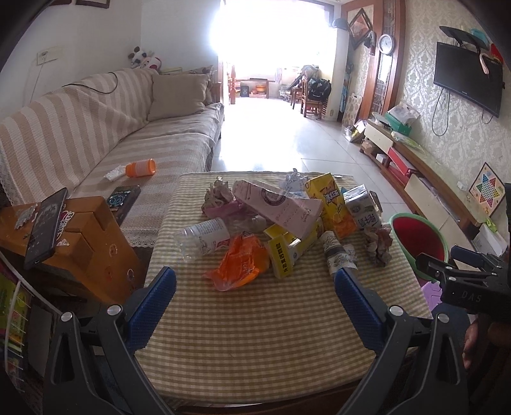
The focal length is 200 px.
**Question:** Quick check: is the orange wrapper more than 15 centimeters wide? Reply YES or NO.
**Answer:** NO.

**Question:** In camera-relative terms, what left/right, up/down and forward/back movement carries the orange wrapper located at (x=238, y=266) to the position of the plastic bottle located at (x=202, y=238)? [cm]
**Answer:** left 5.8, then up 3.9, then forward 2.0

